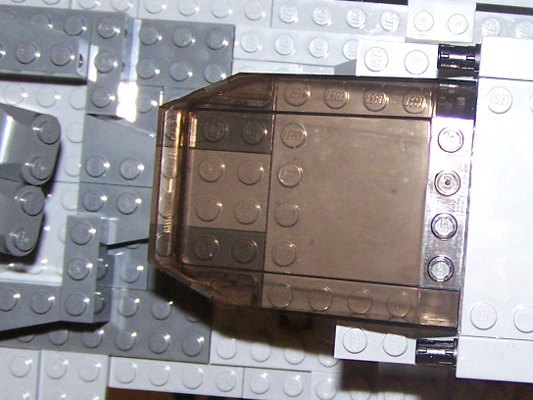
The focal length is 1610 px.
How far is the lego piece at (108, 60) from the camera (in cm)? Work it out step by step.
Opposite edges: (114, 13), (111, 115)
Actual size ~ 2.4 cm
Size in the image = sqrt((114 - 111)**2 + (115 - 13)**2) = 102 px
Depth = focal length * actual size / size in the image = 1610 * 2.4 / 102 = 37.9 cm
